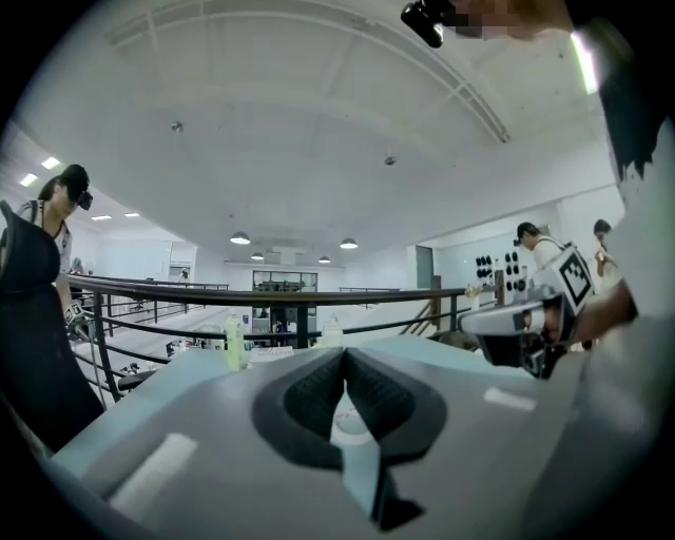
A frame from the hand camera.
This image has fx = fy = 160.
Compute the norm of the vector from the surface at [335, 222] to the surface at [228, 278]. [meters]
4.88
Check the photo: how much farther is the surface at [229, 264] than the surface at [338, 295] in meters?
4.88
For the surface at [425, 264] and the surface at [335, 222], which is farther from the camera?
surface at [335, 222]
Range to the surface at [228, 278] in meters?
5.70
